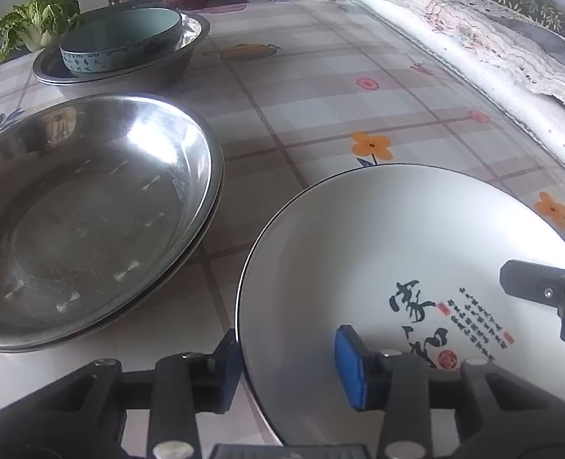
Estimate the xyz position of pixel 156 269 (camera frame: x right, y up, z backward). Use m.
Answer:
(-0.053, -0.016, -0.159)

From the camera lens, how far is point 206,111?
0.30m

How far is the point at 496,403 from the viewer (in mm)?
67

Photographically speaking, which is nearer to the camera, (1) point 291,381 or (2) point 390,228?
(1) point 291,381

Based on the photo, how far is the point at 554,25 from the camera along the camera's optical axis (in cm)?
43.4

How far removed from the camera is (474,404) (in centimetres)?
7.1

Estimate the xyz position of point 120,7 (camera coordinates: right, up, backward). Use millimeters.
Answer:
(-349, 480, -693)

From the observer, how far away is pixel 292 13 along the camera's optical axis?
0.48 m

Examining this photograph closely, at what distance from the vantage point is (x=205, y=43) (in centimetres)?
40.2

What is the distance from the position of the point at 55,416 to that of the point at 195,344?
115mm

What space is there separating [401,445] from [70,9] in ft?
2.49

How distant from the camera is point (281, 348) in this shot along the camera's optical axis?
15.0 centimetres

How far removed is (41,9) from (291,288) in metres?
0.66

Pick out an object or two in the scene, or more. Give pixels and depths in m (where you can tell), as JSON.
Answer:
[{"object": "quilted cover", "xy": [471, 40], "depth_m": 0.379}, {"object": "wide steel dish", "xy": [71, 219], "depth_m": 0.221}, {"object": "pale blue-green bowl", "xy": [124, 40]}, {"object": "leafy cabbage", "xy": [37, 17], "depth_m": 0.502}, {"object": "white plate", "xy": [397, 256], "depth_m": 0.194}, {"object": "steel basin", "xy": [176, 56], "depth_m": 0.286}]

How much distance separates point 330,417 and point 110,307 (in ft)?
0.32

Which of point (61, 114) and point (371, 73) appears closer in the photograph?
point (61, 114)

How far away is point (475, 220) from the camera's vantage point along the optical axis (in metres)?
0.20
